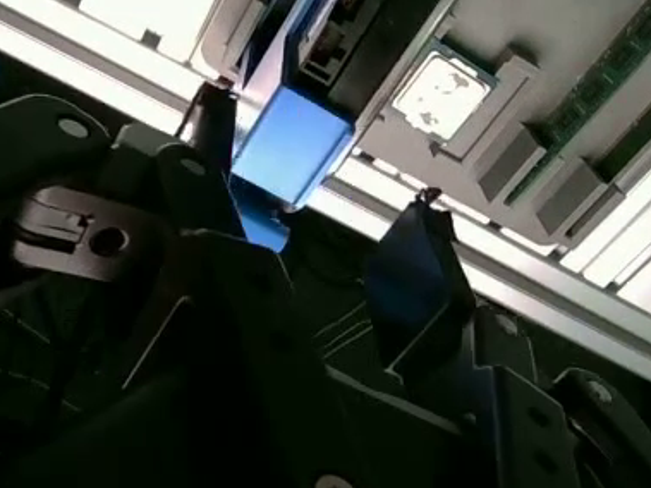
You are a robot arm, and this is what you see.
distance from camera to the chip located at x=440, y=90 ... 30.4 cm
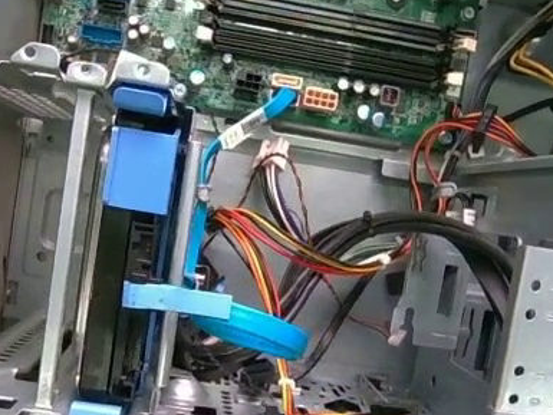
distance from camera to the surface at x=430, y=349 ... 34.1 cm
